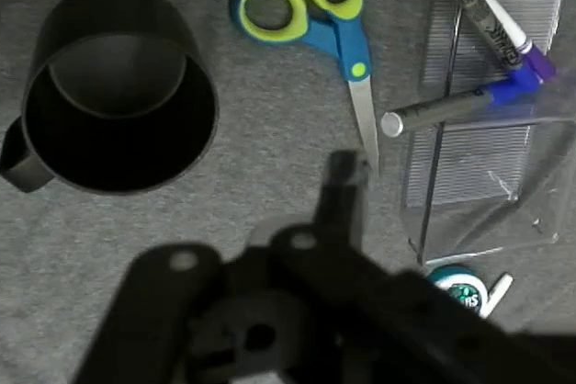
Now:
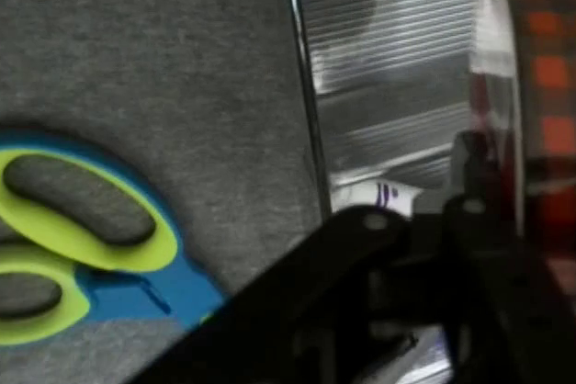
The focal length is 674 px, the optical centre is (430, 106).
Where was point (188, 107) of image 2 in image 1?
out of view
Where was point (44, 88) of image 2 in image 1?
out of view
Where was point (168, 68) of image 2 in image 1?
out of view
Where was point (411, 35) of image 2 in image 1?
out of view
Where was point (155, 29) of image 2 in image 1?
out of view
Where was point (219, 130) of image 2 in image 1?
out of view
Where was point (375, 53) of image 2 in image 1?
out of view
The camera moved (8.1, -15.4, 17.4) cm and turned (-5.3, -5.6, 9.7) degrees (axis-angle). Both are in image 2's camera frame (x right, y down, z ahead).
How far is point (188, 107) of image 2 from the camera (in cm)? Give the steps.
Same point in image 1: out of view, so can't triangulate
Estimated depth ≈ 25.2 cm
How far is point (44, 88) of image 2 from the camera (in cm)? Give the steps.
Same point in image 1: out of view, so can't triangulate
Estimated depth ≈ 22.7 cm
